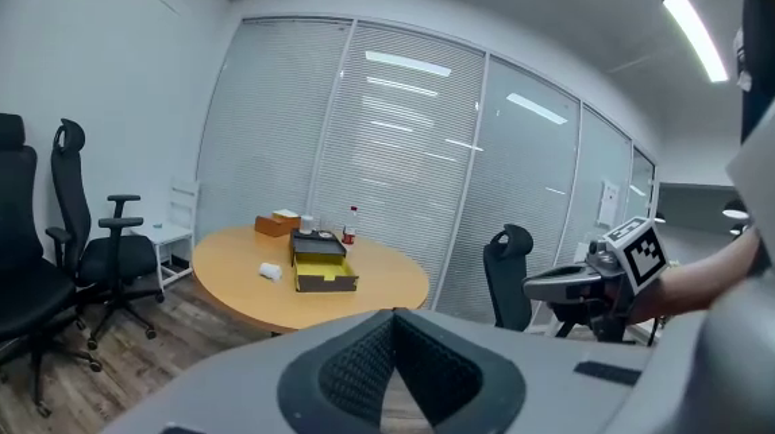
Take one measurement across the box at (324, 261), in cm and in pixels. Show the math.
True span ~ 21.5 cm
Edge pixels: (292, 261), (347, 261)
Span in pixels = 347 - 292 = 55 px
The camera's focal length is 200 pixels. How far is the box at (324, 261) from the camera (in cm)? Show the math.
Depth = focal length * true span / span in pixels = 200 * 21.5 / 55 = 78.2 cm
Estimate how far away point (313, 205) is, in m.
1.44
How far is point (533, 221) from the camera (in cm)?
146.6
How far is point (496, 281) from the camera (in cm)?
83.6
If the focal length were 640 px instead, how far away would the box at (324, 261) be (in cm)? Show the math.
Depth = focal length * true span / span in pixels = 640 * 21.5 / 55 = 250.2 cm
